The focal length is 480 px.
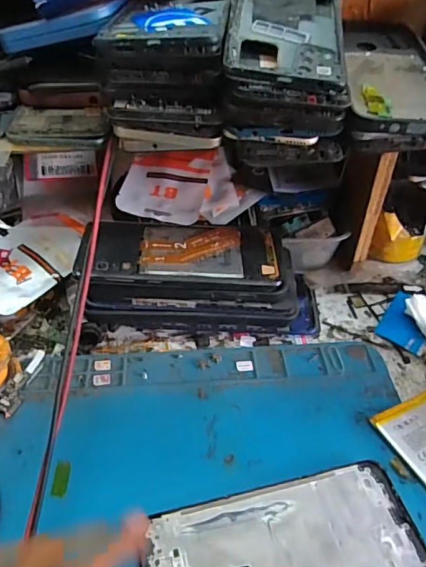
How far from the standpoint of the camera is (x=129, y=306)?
0.374m

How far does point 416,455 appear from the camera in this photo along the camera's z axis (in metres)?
0.322

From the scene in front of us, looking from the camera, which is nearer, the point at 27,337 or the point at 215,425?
the point at 215,425

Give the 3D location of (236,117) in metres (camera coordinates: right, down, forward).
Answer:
(0.014, -0.102, 0.295)

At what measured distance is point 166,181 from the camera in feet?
1.431

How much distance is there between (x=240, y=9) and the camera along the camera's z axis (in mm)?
321

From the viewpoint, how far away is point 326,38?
1.022 feet

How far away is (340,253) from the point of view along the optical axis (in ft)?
1.519

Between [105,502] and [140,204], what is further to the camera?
[140,204]

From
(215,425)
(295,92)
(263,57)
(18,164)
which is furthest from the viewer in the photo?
(18,164)

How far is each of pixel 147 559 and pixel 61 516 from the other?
6.0 centimetres

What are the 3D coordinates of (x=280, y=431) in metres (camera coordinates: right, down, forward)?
(0.047, 0.105, 0.339)

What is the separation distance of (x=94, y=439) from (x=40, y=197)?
0.815 ft

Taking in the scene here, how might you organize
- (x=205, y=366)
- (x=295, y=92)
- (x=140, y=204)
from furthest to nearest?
(x=140, y=204)
(x=205, y=366)
(x=295, y=92)

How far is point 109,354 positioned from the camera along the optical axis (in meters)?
0.386

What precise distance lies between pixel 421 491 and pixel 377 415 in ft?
0.181

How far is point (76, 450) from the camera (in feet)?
1.068

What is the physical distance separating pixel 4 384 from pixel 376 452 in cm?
27.1

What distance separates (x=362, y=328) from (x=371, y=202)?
0.350 ft

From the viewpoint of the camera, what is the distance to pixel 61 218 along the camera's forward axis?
0.433 meters

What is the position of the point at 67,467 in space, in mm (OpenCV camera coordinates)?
(-97, 123, 317)

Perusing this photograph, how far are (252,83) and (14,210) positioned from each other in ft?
0.903
